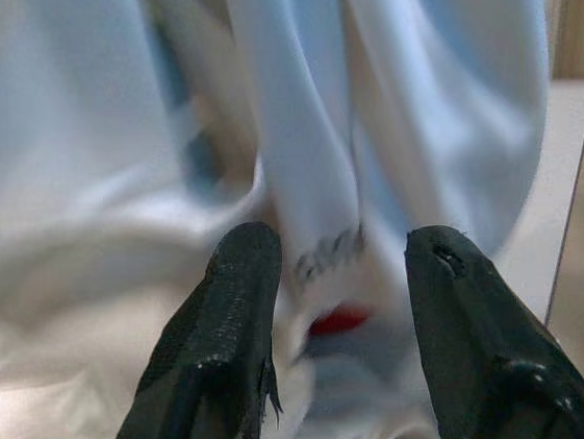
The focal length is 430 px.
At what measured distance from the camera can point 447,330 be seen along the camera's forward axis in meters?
0.074

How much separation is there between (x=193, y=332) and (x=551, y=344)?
5.5 cm

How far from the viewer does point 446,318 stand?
74 mm

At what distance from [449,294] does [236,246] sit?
0.041 m

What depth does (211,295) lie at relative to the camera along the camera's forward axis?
0.070 meters

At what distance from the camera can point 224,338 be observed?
6.3 centimetres

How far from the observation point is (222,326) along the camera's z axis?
65mm

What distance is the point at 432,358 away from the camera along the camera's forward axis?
7.8 centimetres

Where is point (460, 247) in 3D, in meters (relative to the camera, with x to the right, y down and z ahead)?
(0.034, 0.006, 0.083)

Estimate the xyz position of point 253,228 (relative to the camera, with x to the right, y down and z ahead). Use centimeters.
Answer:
(-0.8, 0.2, 9.1)

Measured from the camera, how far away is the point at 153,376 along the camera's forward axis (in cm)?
6.1

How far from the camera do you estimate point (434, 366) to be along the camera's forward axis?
0.077 m

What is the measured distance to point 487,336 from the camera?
6.3 cm

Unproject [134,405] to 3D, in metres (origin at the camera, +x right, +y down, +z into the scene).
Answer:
(-0.022, 0.026, 0.060)
